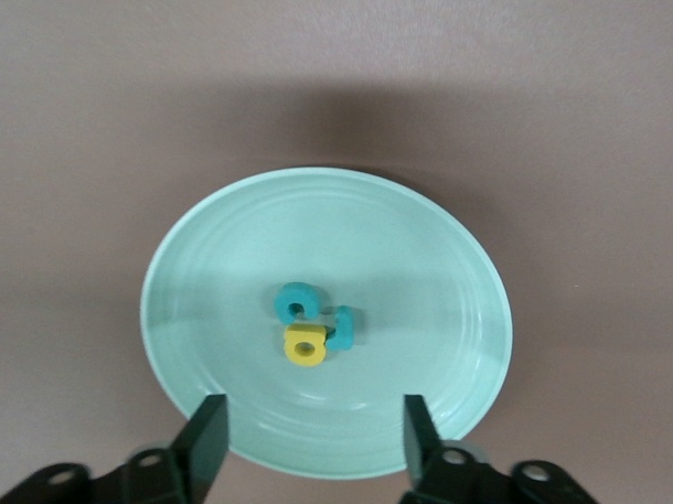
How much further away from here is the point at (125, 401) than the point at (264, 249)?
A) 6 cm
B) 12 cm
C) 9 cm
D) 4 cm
A) 6 cm

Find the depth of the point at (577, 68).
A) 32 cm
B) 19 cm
B) 19 cm

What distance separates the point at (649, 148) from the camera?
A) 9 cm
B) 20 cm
B) 20 cm

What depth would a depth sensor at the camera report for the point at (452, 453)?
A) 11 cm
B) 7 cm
A) 11 cm

